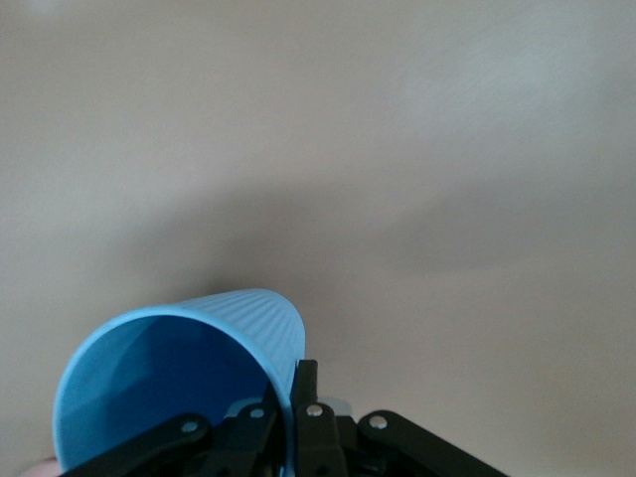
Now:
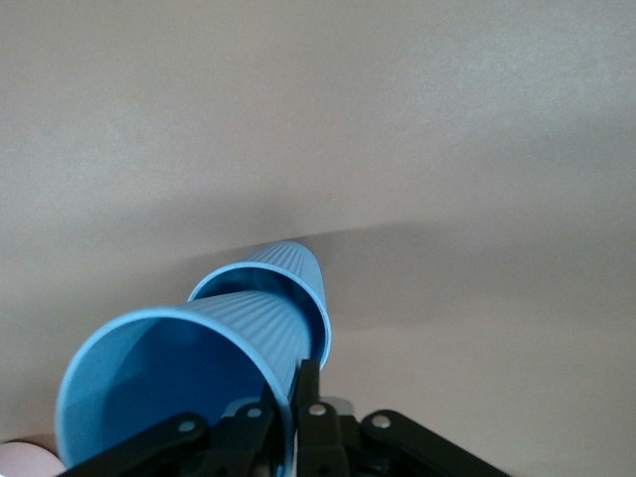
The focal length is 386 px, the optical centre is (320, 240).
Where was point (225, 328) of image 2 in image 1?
moved
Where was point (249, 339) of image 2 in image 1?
moved
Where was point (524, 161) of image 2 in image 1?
[383, 248]
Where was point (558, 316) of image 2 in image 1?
[426, 352]
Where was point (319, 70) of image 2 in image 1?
[236, 196]
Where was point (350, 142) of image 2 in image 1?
[262, 242]
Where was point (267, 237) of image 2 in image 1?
hidden
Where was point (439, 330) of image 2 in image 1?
[342, 365]
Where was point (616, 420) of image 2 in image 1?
[479, 424]
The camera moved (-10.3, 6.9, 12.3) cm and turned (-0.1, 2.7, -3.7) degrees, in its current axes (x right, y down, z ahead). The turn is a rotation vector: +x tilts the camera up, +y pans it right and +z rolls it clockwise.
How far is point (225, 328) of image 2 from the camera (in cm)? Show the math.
Same point in image 1: it moved, so can't triangulate
Depth by eye ~ 12.0 cm
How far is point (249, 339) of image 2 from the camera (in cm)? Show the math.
Same point in image 1: it moved, so can't triangulate
Depth by eye ~ 12.3 cm
